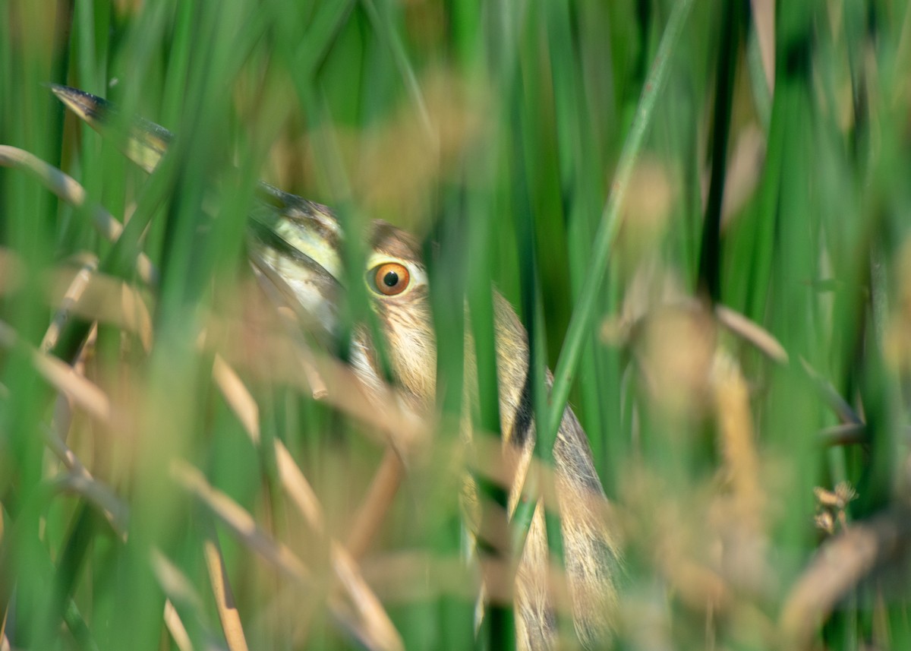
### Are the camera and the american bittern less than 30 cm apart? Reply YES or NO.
NO

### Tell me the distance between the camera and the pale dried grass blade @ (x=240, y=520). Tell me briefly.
Estimated at 31.2 cm.

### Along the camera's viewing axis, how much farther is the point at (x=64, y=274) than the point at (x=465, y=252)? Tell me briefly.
About 7.6 cm further away.

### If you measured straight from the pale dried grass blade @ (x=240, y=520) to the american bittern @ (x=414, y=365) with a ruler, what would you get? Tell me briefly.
I'd say 9.9 cm.

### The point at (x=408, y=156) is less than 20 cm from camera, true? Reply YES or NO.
NO

